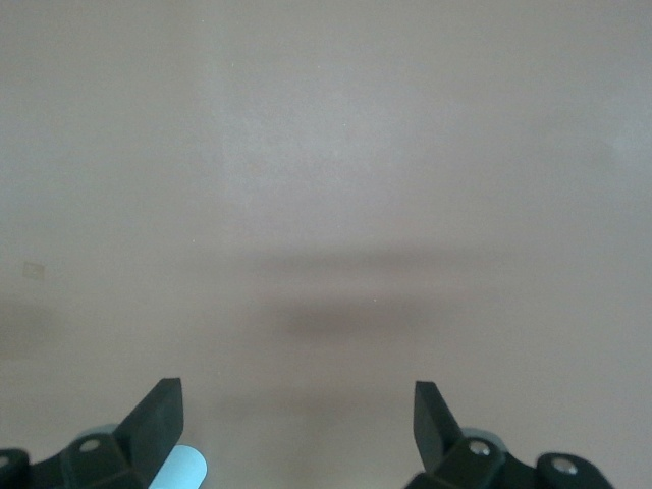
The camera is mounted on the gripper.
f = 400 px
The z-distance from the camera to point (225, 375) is 58.6 centimetres.
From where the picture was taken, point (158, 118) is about 53.2 centimetres away.
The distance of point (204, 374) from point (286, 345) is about 13.2 centimetres.
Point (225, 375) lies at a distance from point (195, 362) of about 4.9 centimetres.
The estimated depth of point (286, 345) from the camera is 57.9 centimetres.
